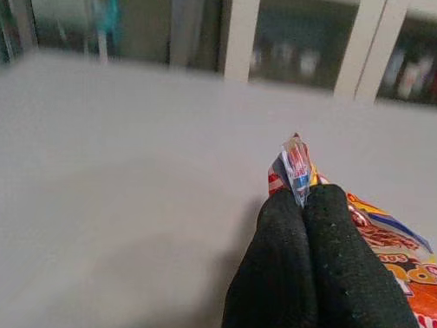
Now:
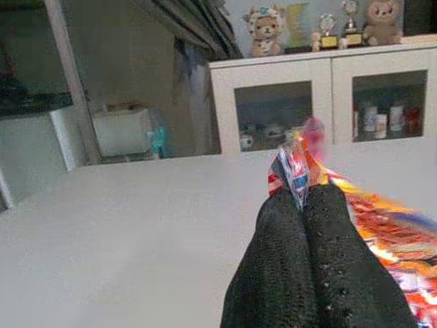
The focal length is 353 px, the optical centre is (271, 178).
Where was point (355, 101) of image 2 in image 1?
[395, 42]
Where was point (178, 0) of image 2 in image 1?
out of view
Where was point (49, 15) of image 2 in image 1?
out of view
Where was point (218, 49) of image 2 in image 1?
out of view
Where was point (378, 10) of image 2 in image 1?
out of view
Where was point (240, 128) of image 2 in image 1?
[255, 42]
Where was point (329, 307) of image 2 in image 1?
on the gripper
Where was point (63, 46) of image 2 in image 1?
out of view
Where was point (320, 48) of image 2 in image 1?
out of view
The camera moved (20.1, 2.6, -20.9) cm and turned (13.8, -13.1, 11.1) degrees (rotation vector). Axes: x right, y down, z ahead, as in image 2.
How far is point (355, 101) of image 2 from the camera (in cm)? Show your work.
Match in image 1: (395, 42)
Lens distortion: small
With the camera's turn undone = (395, 42) rotated by (-13.8, 13.1, -11.1) degrees = (459, 95)
Parallax in x = 459 − 355 = 104 px
Pixels from centre = 459 − 271 = 188 px
Depth = (focal length × move right − pixels from centre × move ahead) / parallax = (353 × 20.1 − 188 × (-20.9)) / 104 = (7095.3 − (-3929.2)) / 104 = 11024.5 / 104 = 106.0 cm
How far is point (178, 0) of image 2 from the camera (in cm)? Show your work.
Match in image 1: out of view, so can't triangulate
Depth ≈ 113.1 cm
